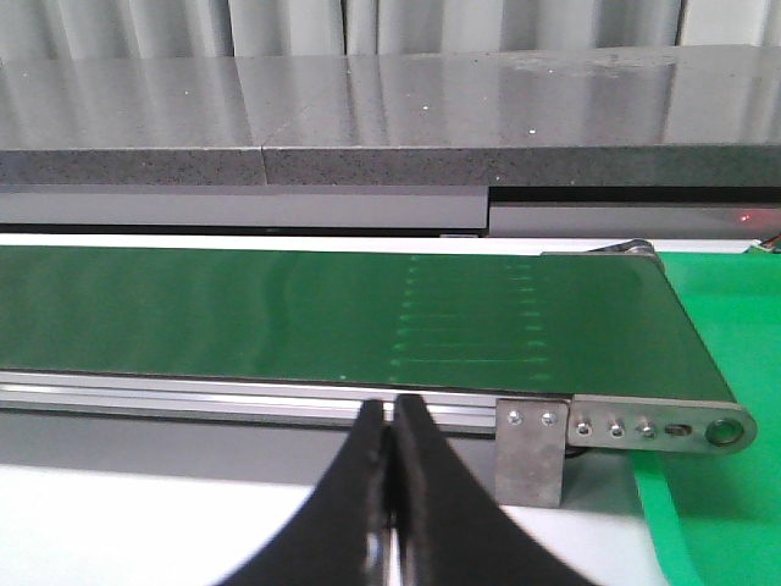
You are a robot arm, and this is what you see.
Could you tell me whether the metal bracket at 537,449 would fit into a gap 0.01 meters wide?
No

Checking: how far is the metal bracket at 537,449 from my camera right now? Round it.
30 centimeters

